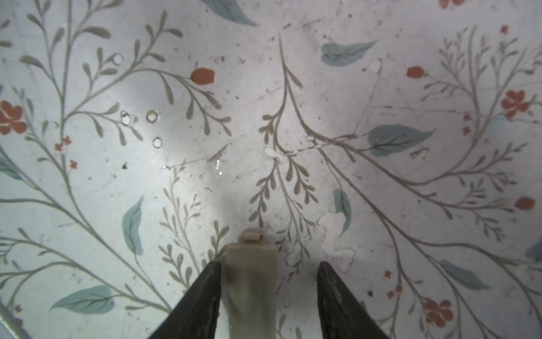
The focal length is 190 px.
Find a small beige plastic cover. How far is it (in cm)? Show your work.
Pixel: (251, 256)
Edge pixels: (227, 284), (275, 284)
Apparent size = 275 - 227 = 48 px
Physical size: about 2.4 cm
Depth = focal length * physical size / apparent size = 190 * 2.4 / 48 = 9.5 cm
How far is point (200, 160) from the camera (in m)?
0.09
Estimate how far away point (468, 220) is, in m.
0.10
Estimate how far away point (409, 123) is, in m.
0.09
